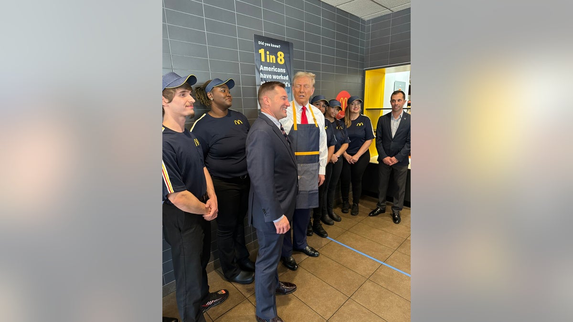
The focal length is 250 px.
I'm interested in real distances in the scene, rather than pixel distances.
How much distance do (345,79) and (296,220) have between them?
256cm

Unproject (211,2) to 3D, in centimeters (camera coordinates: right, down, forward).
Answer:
(-70, -150, 238)

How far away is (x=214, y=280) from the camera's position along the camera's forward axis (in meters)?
2.48

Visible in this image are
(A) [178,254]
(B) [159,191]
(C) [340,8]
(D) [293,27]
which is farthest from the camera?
(C) [340,8]

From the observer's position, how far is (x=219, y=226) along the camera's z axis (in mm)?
2396

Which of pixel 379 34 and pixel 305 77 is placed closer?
pixel 305 77

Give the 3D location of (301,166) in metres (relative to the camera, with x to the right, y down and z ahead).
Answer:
(0.15, 0.06, 2.59)

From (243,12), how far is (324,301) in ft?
9.52

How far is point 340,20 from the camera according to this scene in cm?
388

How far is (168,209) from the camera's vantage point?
1.63 meters

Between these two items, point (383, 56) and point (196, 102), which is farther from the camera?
point (383, 56)

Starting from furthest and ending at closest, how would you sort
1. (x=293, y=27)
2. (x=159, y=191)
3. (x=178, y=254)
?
(x=293, y=27), (x=178, y=254), (x=159, y=191)

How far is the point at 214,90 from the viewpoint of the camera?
227cm

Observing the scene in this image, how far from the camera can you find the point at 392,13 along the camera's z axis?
4035mm

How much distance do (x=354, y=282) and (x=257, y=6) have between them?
3.02 meters

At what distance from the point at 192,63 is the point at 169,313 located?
84.7 inches

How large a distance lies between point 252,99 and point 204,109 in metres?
0.62

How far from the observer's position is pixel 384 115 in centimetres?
372

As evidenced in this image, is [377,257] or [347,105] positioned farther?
[347,105]

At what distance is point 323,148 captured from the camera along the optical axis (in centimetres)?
285

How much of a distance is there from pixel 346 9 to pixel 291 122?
243cm

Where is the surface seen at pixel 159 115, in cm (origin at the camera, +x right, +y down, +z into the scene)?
(-11, -4, 21)

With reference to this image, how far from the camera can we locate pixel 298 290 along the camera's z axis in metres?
2.31
